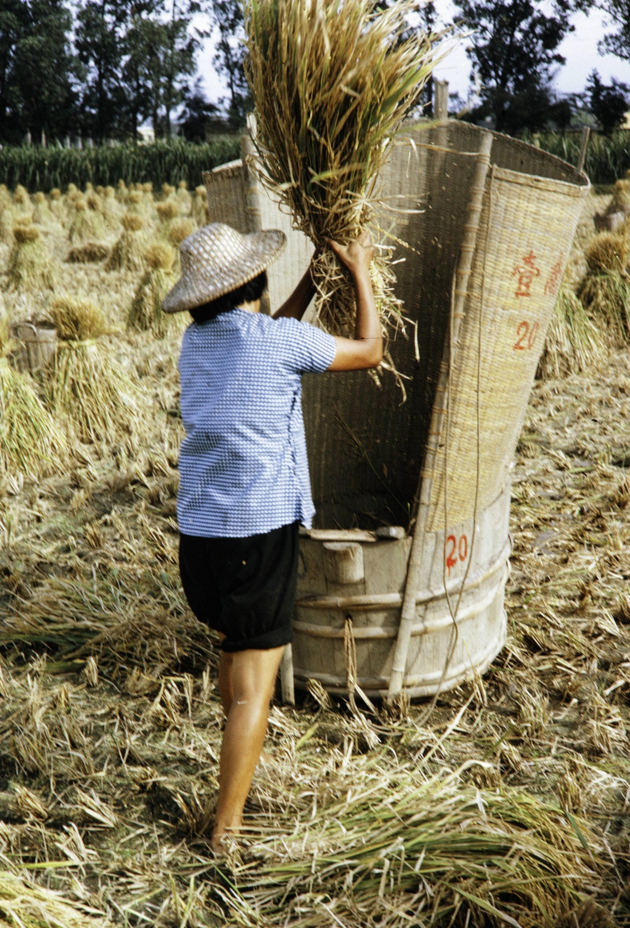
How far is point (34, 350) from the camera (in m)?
4.91
